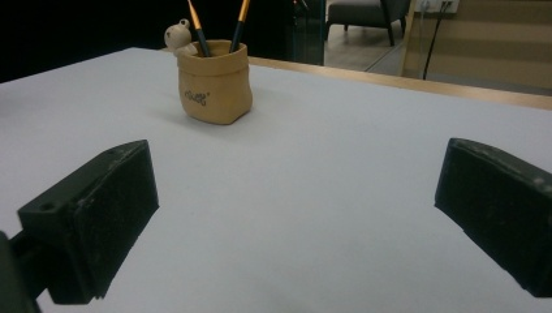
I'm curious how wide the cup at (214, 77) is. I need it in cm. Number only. 7.8
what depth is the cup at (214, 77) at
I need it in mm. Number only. 290
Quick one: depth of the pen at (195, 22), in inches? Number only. 12.9
